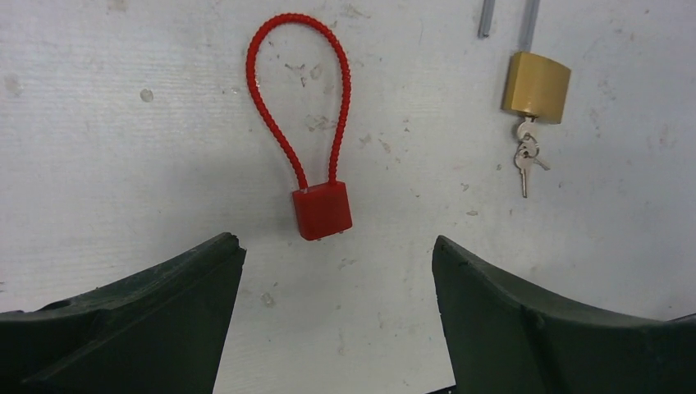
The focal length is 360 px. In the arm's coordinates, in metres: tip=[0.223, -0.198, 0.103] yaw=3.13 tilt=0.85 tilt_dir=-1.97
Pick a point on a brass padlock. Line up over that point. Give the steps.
Brass padlock: pixel (538, 75)
Going straight down, the gripper lands at: (284, 211)
Gap right in the picture ~ 0.196 m
Gap up in the picture ~ 0.100 m
Picture right, in the arm's axes = (cos(yaw), sin(yaw)) = (cos(3.13), sin(3.13)) = (-1.000, 0.012)
Picture up, in the arm's axes = (-sin(yaw), cos(yaw)) = (-0.012, -1.000)
Move = gap right * picture right + gap up * picture up = 0.196 * (-1.000, 0.012) + 0.100 * (-0.012, -1.000) = (-0.197, -0.098) m
New position = tip + move = (0.223, -0.198) + (-0.197, -0.098) = (0.026, -0.296) m
Length of the move = sqrt((-0.197)**2 + (-0.098)**2) = 0.220 m
Lined up to begin with (within 0.02 m)? 0.220 >= 0.02, so no
